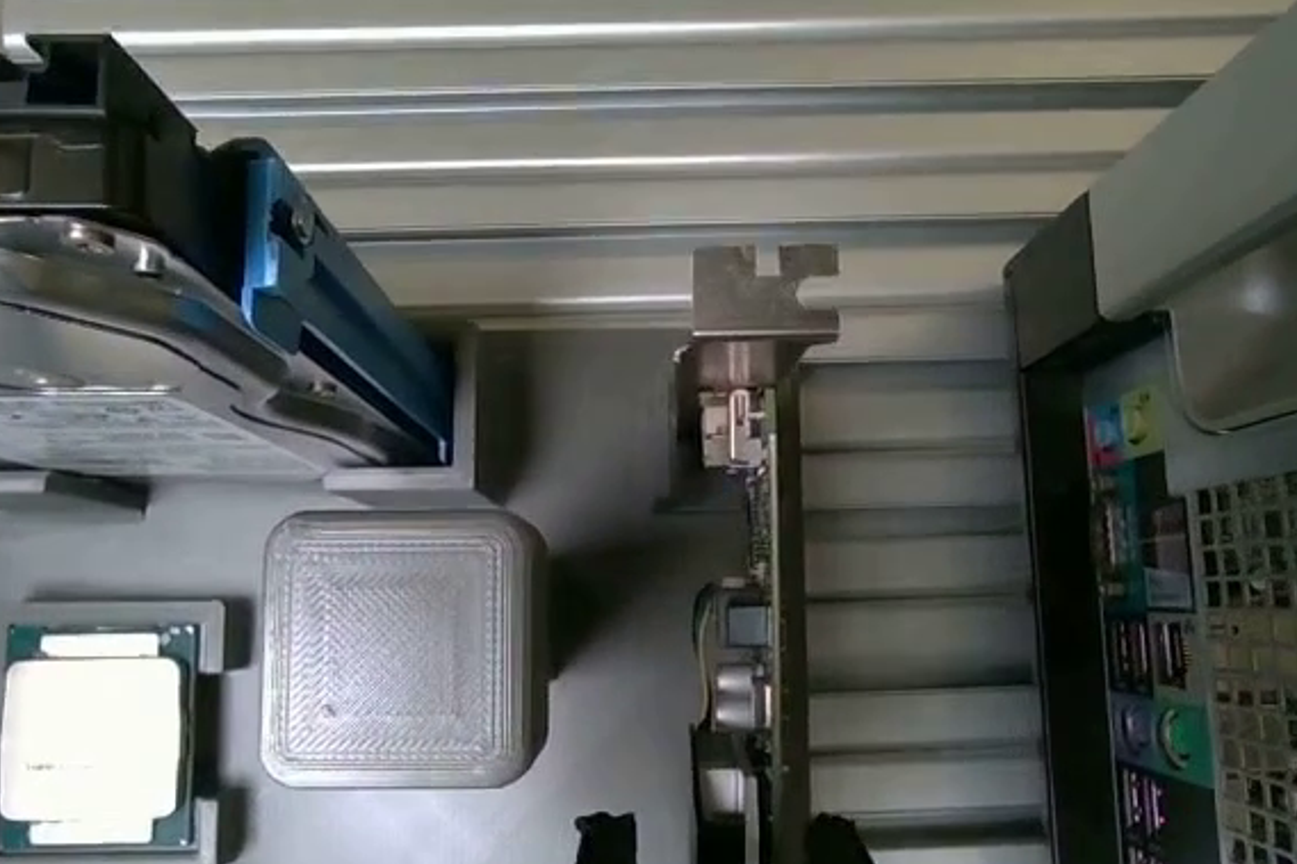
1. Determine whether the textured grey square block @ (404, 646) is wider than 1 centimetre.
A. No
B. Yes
B
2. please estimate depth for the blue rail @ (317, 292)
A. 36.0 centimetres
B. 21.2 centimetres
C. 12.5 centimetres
C
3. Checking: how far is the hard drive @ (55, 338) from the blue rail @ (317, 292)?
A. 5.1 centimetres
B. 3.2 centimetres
B
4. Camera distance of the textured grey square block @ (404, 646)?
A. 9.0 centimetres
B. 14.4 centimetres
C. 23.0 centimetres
A
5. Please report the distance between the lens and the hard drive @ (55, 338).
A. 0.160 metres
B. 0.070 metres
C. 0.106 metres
C
